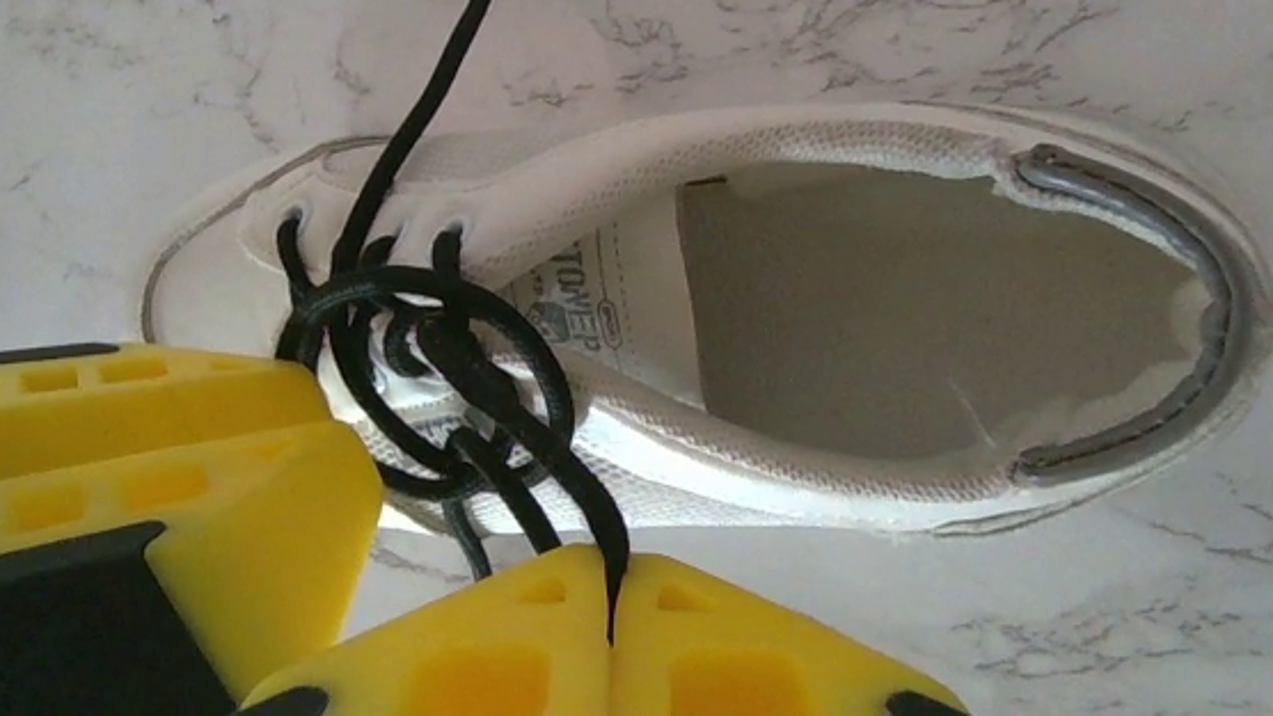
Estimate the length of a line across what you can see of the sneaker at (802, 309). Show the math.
Real span: about 24.7 cm
Opposite edges: (219, 186), (1249, 404)
Span in the image = sqrt((1249 - 219)^2 + (404 - 186)^2) = 1053 px
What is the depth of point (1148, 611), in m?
0.16
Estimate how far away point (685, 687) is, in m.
0.07
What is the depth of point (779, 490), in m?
0.13
